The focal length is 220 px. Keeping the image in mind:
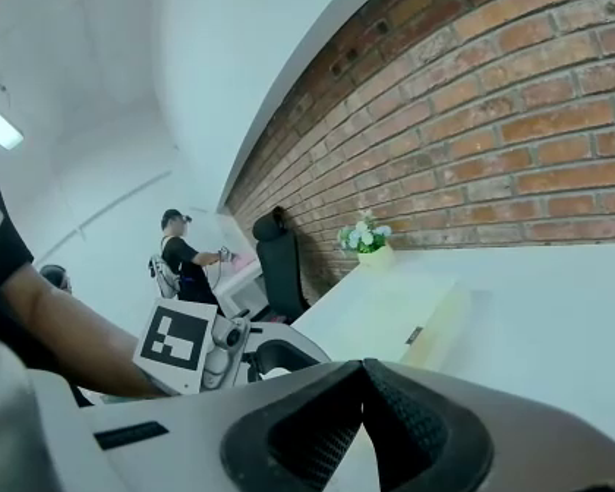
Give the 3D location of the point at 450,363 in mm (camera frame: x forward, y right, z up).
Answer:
(291, 228, -200)

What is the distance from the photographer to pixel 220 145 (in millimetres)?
1268

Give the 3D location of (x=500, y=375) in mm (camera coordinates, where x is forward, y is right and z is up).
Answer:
(212, 265, -191)

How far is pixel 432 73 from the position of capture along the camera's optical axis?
374mm

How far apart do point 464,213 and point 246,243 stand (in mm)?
2526

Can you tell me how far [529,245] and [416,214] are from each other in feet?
1.095

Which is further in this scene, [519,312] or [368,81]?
[368,81]

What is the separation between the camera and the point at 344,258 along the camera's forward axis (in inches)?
44.16

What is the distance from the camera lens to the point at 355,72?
0.529 m

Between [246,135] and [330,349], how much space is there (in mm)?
910

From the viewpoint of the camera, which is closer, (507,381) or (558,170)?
(507,381)

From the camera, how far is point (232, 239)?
8.803 ft

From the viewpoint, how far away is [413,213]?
0.629 metres

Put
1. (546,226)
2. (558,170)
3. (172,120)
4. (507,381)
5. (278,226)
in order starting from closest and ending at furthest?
(507,381), (558,170), (546,226), (278,226), (172,120)

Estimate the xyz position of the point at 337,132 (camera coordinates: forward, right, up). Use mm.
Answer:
(709, 89, 386)

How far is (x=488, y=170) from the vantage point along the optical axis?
38.3 cm

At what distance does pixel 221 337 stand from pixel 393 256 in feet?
1.990

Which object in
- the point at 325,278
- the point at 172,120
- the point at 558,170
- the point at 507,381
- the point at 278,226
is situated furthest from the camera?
the point at 172,120

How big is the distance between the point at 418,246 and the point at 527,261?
0.363 m

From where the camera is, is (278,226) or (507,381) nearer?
(507,381)

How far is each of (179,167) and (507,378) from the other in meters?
3.178

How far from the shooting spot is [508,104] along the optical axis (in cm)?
28.0

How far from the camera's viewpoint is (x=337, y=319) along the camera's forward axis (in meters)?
0.601
